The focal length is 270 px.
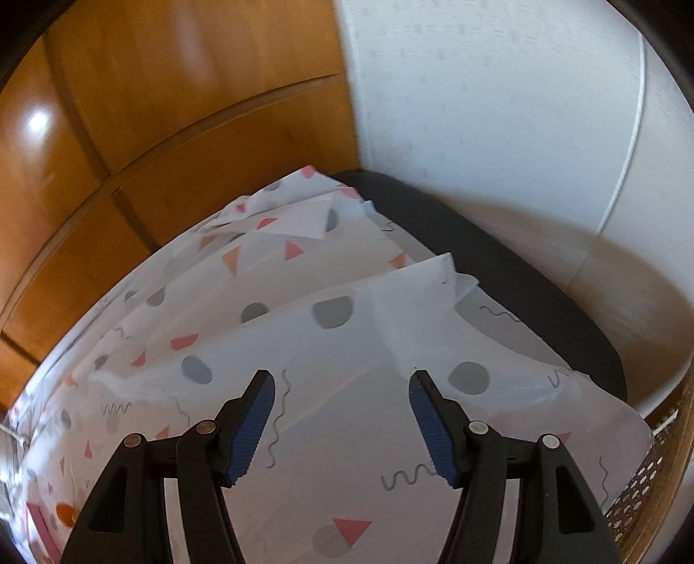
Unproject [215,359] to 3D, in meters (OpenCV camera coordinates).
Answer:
(-0.105, 0.048, 0.204)

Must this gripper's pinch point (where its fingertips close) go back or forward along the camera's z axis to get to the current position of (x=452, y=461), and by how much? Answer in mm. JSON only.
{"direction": "back", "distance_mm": 67}

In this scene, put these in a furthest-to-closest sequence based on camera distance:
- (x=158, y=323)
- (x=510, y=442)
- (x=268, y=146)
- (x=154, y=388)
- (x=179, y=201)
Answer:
(x=268, y=146) > (x=179, y=201) > (x=158, y=323) > (x=154, y=388) > (x=510, y=442)

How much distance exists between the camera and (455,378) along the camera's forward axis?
0.17 m

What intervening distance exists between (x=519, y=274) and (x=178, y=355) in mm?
359

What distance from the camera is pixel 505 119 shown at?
0.19 m

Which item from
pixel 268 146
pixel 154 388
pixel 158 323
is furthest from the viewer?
pixel 268 146

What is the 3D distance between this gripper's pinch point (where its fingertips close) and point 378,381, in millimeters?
83

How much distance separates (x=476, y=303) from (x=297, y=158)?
340 millimetres

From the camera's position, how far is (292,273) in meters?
0.28

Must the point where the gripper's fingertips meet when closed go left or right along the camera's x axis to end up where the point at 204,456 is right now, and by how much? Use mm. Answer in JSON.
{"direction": "left", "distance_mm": 39}

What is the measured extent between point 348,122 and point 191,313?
0.39m

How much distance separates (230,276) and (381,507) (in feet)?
0.89

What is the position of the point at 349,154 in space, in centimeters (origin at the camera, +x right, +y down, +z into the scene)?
(1.7, -26.7, 43.0)

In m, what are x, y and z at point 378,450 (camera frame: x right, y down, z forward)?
(0.028, 0.109, 0.174)

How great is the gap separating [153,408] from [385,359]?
24.5cm

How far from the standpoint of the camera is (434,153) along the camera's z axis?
31.0 cm

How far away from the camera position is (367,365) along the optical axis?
206 millimetres

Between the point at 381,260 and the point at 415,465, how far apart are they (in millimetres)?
203

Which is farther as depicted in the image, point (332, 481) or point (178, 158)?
point (178, 158)

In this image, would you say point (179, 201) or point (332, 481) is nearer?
point (332, 481)

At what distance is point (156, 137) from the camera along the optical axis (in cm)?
23.6

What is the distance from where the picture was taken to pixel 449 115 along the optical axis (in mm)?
247

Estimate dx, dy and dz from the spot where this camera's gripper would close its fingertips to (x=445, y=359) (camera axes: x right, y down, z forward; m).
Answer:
(0.072, 0.003, 0.044)

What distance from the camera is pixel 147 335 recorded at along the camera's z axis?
25.6 cm

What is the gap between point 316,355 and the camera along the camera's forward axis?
0.20 m

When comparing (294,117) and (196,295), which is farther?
(294,117)
